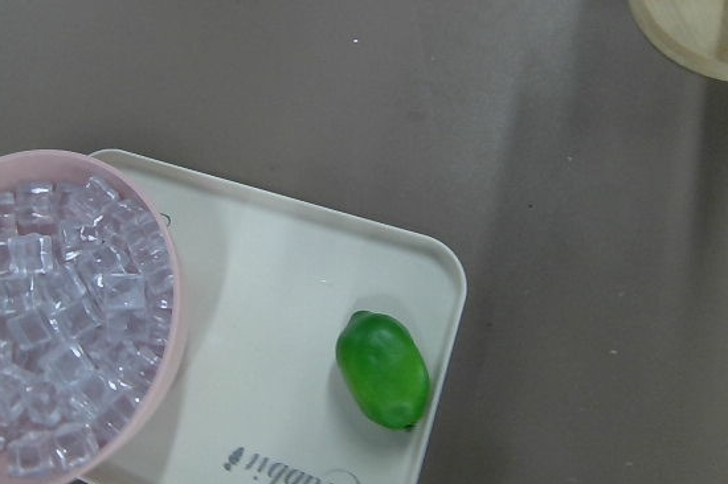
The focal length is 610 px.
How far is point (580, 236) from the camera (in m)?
0.405
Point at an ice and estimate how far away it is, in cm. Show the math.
Pixel: (29, 452)
Endpoints: (29, 432), (31, 477)
Span in the image = √((31 − 29)² + (477 − 432)²) = 45 px
Actual span ≈ 2.4 cm
Depth = focal length × actual span ÷ span in the image = 610 × 2.4 ÷ 45 = 32.5 cm
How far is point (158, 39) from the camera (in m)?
0.515
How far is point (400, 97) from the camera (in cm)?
46.1
